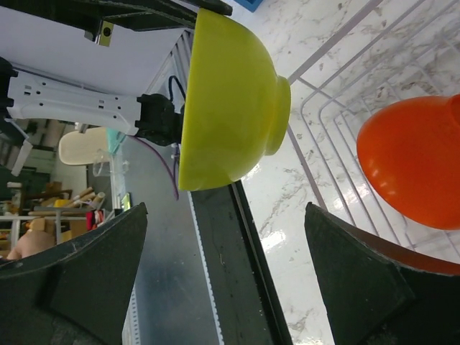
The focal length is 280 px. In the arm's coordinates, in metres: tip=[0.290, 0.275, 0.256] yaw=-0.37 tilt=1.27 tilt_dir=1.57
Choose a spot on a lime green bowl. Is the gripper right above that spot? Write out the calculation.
Lime green bowl: at (226, 100)
Going straight down, the gripper lands at: (395, 224)
Error right in the image ≈ 0.020 m (measured parallel to the ground, though from here the point appears left of the landing spot)
Error up in the image ≈ 0.052 m
Image right, in the arm's axes = (cos(yaw), sin(yaw)) = (cos(-0.37), sin(-0.37)) = (0.932, -0.362)
Image up, in the arm's axes = (-sin(yaw), cos(yaw)) = (0.362, 0.932)
Move = error right * image right + error up * image up = 0.020 * (0.932, -0.362) + 0.052 * (0.362, 0.932) = (0.037, 0.041) m
Goal = tip + move = (0.290, 0.275) + (0.037, 0.041) = (0.327, 0.316) m
Length of the move = sqrt(0.037^2 + 0.041^2) = 0.055 m
Lined up (within 0.02 m)? 0.055 >= 0.02, so no
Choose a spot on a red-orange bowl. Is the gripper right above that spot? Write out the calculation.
Red-orange bowl: at (413, 162)
Going straight down, the gripper lands at: (395, 224)
Error right in the image ≈ 0.060 m
Error up in the image ≈ 0.037 m
Image right, in the arm's axes = (cos(yaw), sin(yaw)) = (cos(-0.37), sin(-0.37)) = (0.932, -0.362)
Image up, in the arm's axes = (-sin(yaw), cos(yaw)) = (0.362, 0.932)
Move = error right * image right + error up * image up = 0.060 * (0.932, -0.362) + 0.037 * (0.362, 0.932) = (0.069, 0.013) m
Goal = tip + move = (0.290, 0.275) + (0.069, 0.013) = (0.359, 0.288) m
Length of the move = sqrt(0.069^2 + 0.013^2) = 0.070 m
Lined up (within 0.02 m)? 0.070 >= 0.02, so no
